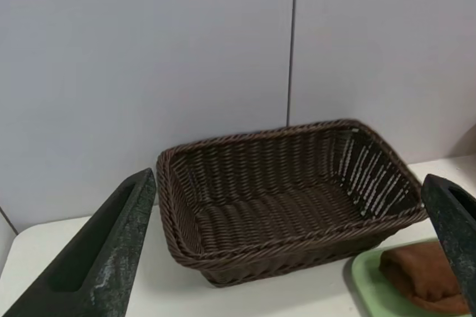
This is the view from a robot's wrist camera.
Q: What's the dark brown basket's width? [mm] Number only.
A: 188
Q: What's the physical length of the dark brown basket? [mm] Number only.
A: 293
